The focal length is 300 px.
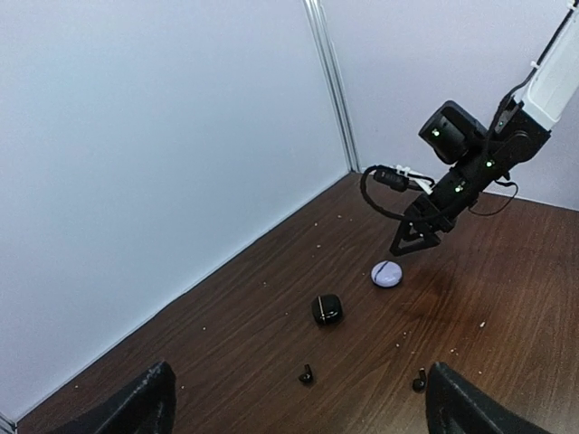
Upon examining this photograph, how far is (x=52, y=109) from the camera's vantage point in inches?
15.56

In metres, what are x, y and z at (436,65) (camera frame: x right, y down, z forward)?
(0.324, -0.375, 0.593)

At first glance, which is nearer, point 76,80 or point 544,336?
point 544,336

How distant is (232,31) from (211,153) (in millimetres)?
297

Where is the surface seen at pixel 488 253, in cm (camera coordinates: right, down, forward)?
(33.3, 4.7, 45.8)

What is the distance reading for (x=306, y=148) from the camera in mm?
805

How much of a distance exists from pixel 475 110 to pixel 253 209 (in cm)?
57.9

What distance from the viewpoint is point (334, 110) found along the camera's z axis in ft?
2.786

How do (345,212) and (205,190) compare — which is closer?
(205,190)

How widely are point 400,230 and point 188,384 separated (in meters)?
0.397

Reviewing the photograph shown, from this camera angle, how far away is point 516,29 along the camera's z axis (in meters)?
0.414

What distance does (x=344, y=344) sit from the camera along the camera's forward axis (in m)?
0.408

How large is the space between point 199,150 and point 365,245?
396 millimetres

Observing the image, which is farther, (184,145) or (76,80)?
(184,145)

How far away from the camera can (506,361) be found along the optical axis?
0.972 feet

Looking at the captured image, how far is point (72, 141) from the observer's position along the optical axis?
43.4 centimetres

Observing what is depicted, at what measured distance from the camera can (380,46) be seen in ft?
2.183

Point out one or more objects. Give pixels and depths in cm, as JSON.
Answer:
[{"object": "earbuds", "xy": [307, 373], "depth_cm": 37.2}]
